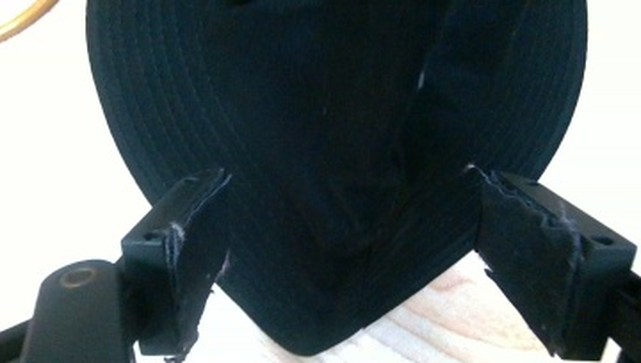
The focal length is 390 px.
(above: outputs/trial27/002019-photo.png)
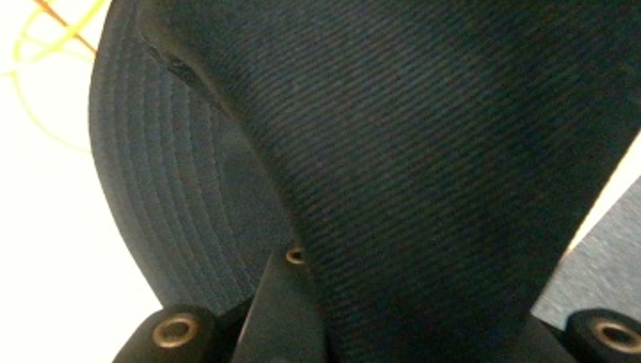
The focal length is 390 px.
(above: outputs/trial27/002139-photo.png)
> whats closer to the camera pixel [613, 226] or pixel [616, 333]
Pixel [616, 333] is closest.
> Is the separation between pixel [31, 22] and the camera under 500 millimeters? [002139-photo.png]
Yes
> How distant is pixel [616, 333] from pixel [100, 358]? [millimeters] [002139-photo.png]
About 364 millimeters, straight-line.
